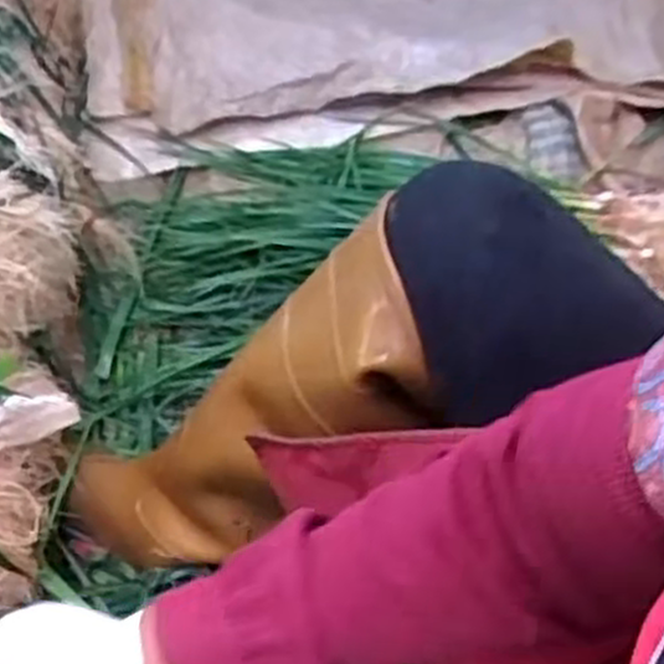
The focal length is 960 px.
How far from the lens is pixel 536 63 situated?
4.140 ft

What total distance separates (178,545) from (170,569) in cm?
2.9

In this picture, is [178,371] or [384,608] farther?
[178,371]

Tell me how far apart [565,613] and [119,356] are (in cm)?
62.9

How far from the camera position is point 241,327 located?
98.6 centimetres

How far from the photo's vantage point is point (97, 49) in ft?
4.340

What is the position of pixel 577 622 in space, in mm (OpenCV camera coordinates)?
(105, 126, 422)

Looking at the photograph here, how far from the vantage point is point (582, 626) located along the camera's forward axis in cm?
42.2

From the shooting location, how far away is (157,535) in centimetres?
73.6

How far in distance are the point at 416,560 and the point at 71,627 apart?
19.4cm

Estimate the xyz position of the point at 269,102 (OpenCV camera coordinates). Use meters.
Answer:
(-0.082, -0.277, 1.229)

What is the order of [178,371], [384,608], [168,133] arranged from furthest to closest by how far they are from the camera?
[168,133] → [178,371] → [384,608]

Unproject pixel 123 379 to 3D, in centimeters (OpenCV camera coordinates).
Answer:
(-20.7, 4.7, 93.5)

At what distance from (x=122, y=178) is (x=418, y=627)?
2.852 feet

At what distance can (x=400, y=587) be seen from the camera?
0.420 meters

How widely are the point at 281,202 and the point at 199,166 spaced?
199 mm

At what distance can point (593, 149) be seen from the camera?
4.126 ft

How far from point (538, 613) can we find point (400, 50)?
965mm

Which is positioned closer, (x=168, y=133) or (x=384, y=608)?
(x=384, y=608)

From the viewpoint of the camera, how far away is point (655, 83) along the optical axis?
1.336 metres

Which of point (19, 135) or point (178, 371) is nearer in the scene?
point (19, 135)

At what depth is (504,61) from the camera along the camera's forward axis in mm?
1263

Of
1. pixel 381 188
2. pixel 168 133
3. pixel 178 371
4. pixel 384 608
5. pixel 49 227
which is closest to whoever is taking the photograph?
pixel 384 608
